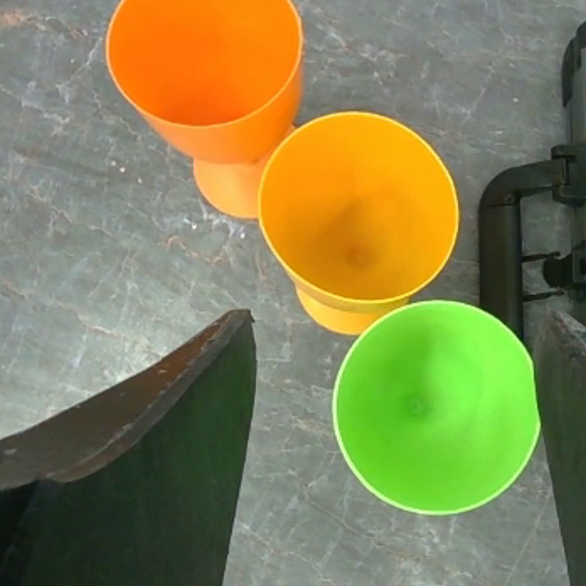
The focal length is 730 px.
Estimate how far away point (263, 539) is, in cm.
42.4
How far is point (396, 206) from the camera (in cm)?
37.8
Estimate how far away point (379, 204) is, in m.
0.386
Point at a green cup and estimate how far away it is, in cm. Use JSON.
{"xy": [433, 398], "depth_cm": 34.9}
